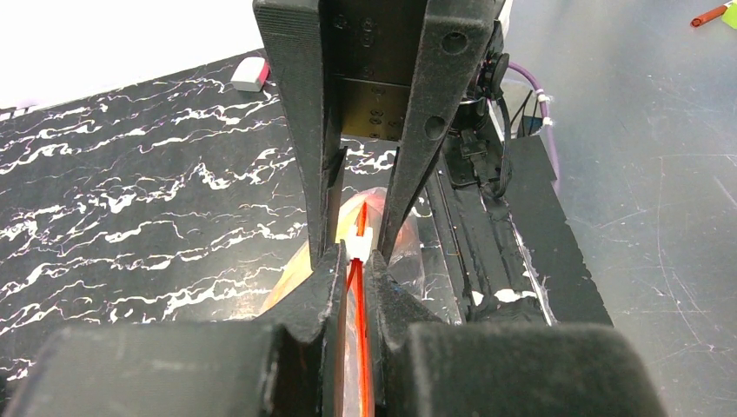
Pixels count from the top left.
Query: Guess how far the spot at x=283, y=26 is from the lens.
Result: 0.12 meters
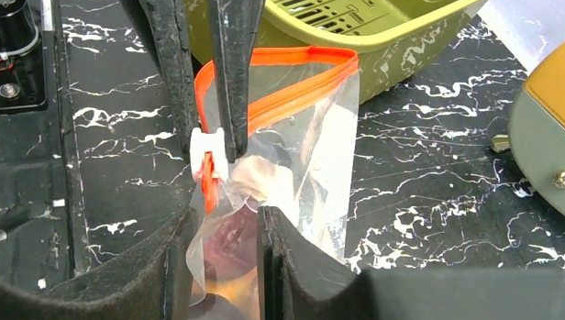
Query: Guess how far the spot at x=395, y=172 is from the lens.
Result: 0.48 meters
